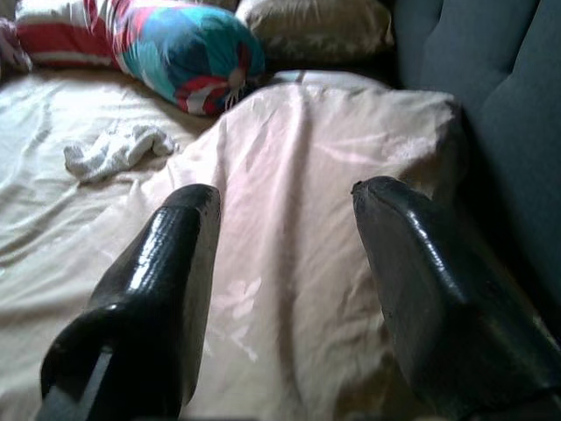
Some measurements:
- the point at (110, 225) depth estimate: 13.9in
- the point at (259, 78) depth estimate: 29.2in
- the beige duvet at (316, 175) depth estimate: 14.3in
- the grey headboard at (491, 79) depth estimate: 17.5in
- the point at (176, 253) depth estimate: 2.5in
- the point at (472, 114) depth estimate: 19.0in
